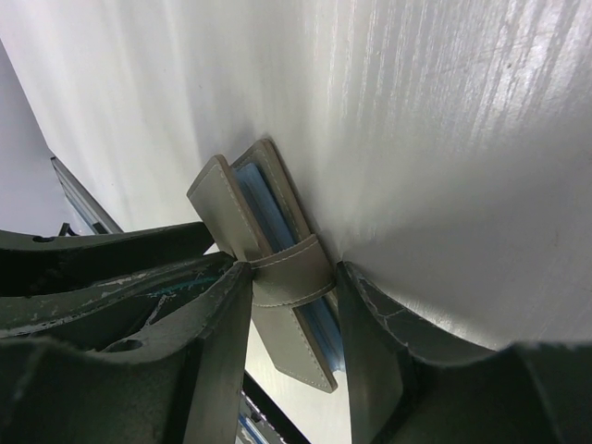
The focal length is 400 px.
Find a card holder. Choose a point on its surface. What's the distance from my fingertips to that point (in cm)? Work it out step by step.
Where the fingertips would meet: at (293, 268), depth ~ 15.0 cm
Card holder: at (254, 221), depth ~ 15.1 cm
Ahead = object depth - fingertip depth = 15.1 - 15.0 = 0.1 cm
Right of the fingertips ~ -1.5 cm
Down from the fingertips ~ -1.8 cm
Straight-line distance = sqrt(ahead**2 + right**2 + down**2) = sqrt(0.1**2 + (-1.5)**2 + (-1.8)**2) = 2.3 cm
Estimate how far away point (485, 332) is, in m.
0.11
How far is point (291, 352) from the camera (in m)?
0.17
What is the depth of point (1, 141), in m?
0.62
